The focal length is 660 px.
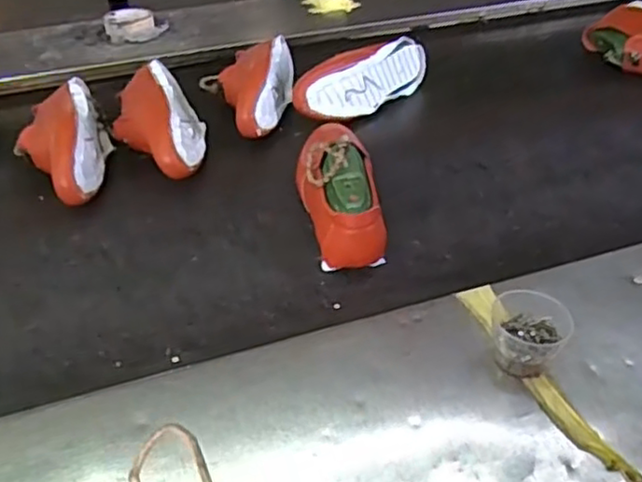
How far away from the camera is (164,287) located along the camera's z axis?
70.6cm

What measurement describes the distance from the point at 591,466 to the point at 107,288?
19.53 inches

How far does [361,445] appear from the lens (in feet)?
1.67

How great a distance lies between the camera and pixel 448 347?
0.58 meters

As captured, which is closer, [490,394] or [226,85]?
[490,394]

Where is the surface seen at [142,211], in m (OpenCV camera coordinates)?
(-0.221, -0.036, 0.821)

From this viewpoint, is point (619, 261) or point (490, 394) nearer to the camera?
point (490, 394)

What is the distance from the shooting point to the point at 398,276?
0.71 metres

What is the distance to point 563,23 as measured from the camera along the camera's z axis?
1304 mm

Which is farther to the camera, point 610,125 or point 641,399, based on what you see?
point 610,125

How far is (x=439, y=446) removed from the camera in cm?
50.4

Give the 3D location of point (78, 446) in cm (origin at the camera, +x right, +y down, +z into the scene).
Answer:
(-18.5, 15.8, 50.8)

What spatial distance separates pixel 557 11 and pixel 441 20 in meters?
0.25

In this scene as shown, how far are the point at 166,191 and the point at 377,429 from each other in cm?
46.4

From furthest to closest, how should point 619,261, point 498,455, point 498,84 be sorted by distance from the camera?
point 498,84
point 619,261
point 498,455

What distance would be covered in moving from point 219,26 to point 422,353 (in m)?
0.87

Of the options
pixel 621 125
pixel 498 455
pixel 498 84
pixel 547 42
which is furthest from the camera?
pixel 547 42

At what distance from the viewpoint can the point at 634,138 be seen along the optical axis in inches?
37.12

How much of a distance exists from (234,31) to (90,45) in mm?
257

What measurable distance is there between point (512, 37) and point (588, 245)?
2.099 feet

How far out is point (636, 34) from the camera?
1.10 meters

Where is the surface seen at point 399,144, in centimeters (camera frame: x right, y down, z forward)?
(11.1, -13.6, 93.8)

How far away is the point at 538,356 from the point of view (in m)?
0.54
